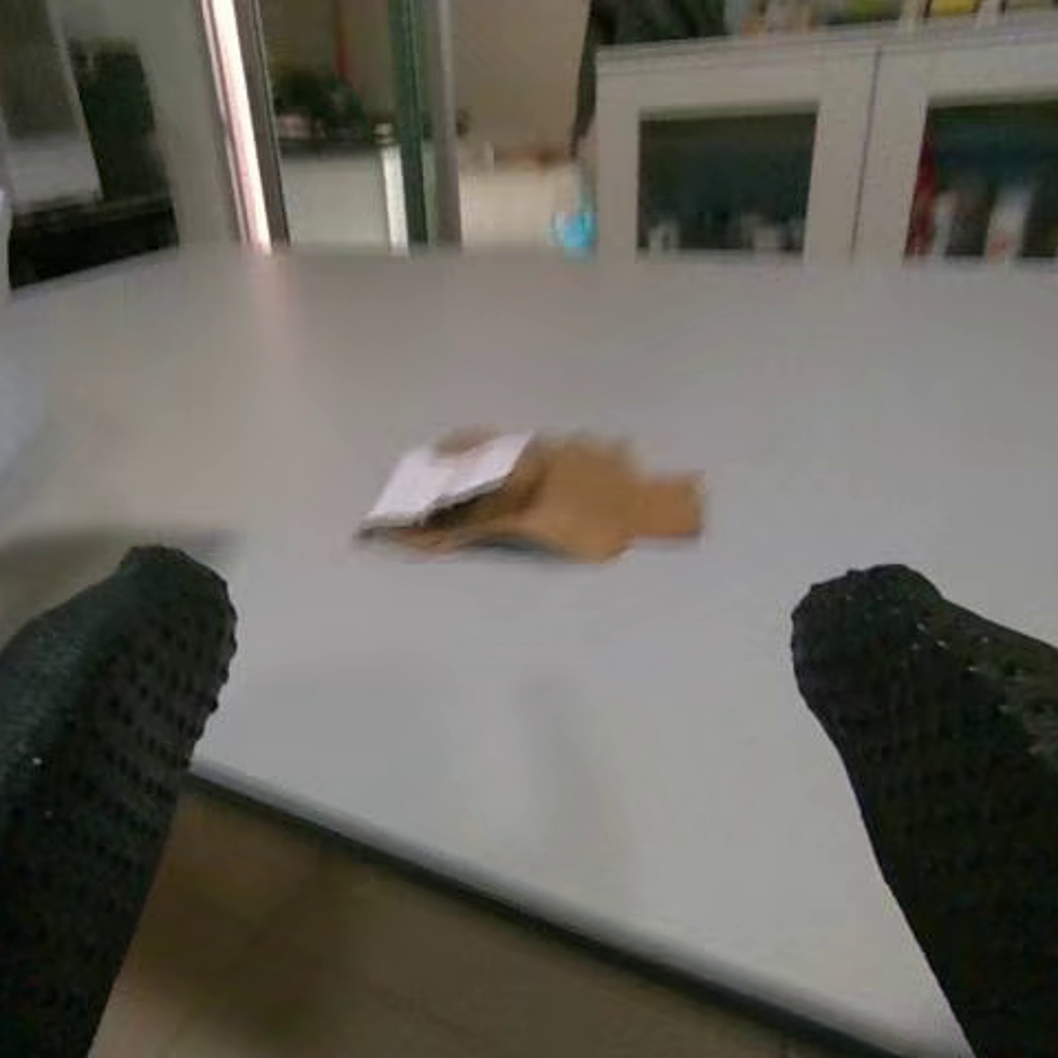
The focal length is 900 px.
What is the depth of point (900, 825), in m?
0.083
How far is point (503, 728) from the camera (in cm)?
24.3
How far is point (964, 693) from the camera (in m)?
0.073
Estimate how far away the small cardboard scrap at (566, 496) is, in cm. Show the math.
Physical size: about 12.9 cm
Endpoints: (389, 484), (699, 506)
Size in pixels = sqrt((699 - 389)^2 + (506 - 484)^2) = 311 px
Distance from the camera = focal length * physical size / size in pixels = 900 * 12.9 / 311 = 37.3 cm
